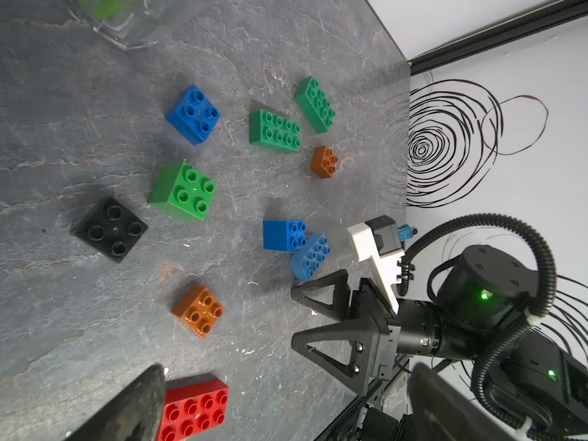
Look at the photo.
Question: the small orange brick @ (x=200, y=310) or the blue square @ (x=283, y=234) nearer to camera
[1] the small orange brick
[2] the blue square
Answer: 1

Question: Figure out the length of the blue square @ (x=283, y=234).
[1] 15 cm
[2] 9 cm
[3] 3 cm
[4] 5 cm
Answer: 4

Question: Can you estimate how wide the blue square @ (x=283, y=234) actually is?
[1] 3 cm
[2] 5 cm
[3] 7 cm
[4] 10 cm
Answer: 1

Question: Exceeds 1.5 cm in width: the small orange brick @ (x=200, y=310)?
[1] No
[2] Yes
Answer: 2

